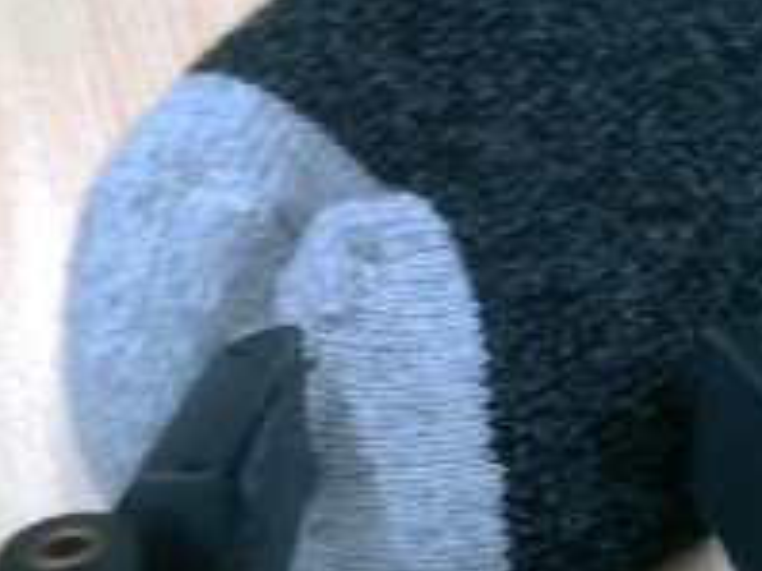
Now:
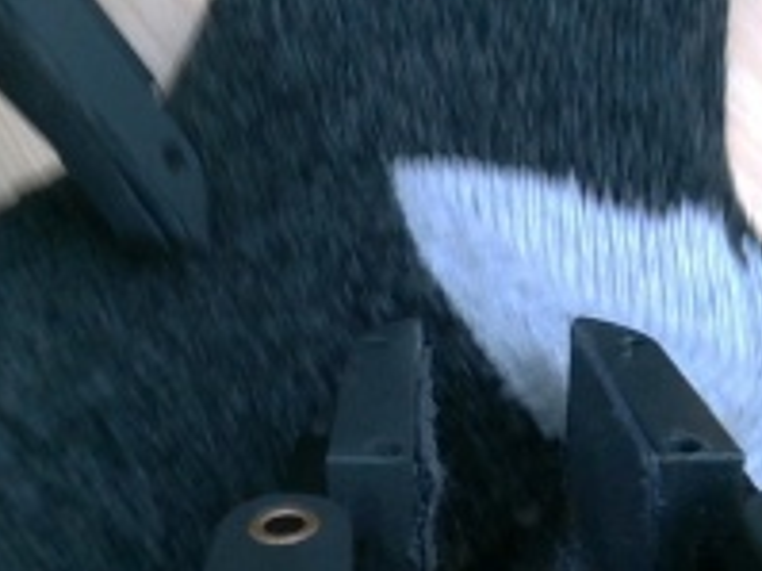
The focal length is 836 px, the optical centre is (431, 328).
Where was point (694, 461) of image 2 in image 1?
on the gripper
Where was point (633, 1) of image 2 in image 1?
out of view
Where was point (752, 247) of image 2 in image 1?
out of view
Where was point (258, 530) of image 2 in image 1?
on the gripper
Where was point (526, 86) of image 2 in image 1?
out of view
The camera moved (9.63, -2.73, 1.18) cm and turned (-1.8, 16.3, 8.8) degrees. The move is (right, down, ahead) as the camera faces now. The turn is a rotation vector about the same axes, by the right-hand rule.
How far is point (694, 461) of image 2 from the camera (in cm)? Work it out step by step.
Same point in image 1: it moves with the camera, so can't triangulate
Depth by eye ≈ 7.1 cm
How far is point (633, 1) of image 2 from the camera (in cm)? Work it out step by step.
Same point in image 1: out of view, so can't triangulate
Depth by eye ≈ 14.7 cm
